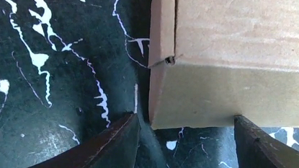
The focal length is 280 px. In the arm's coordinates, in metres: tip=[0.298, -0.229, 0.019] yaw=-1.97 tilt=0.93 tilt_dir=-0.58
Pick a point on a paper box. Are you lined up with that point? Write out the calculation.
Paper box: pixel (288, 4)
Going straight down, the gripper lands at: (184, 122)
Error right in the image ≈ 0.034 m
Error up in the image ≈ 0.052 m
Image right, in the arm's axes = (cos(yaw), sin(yaw)) = (cos(-1.97), sin(-1.97)) = (-0.389, -0.921)
Image up, in the arm's axes = (-sin(yaw), cos(yaw)) = (0.921, -0.389)
Move = error right × image right + error up × image up = 0.034 × (-0.389, -0.921) + 0.052 × (0.921, -0.389) = (0.035, -0.052) m
Target = tip + move = (0.298, -0.229) + (0.035, -0.052) = (0.333, -0.281) m
Distance to move = √(0.035² + (-0.052)²) = 0.063 m
Lined up (within 0.02 m)? 0.063 ≥ 0.02, so no
